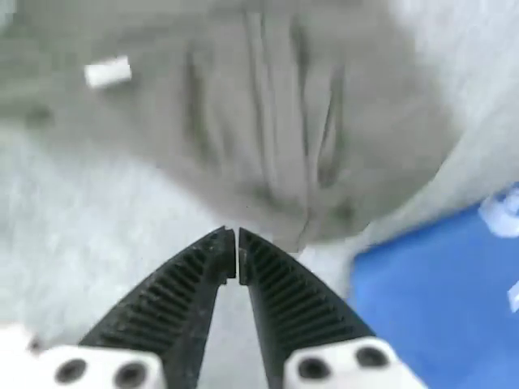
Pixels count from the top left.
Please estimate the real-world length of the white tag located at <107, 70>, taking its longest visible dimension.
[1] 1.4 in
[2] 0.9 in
2
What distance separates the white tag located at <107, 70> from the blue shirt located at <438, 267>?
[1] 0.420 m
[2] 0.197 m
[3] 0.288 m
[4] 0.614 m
2
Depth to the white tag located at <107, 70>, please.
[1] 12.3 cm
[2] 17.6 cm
2
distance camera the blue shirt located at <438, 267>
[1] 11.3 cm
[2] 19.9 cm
2
